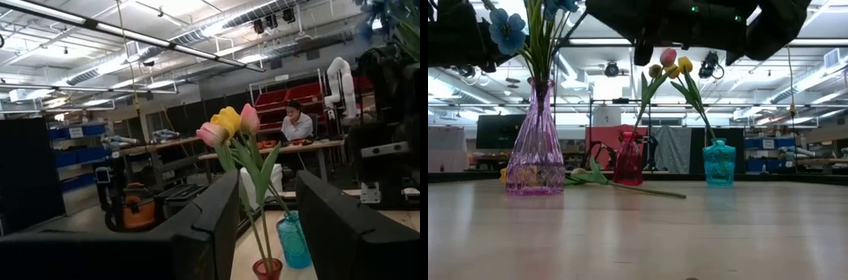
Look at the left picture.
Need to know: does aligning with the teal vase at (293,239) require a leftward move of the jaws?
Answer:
no
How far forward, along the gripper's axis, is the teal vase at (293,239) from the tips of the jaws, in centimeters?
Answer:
29.1 centimeters forward.
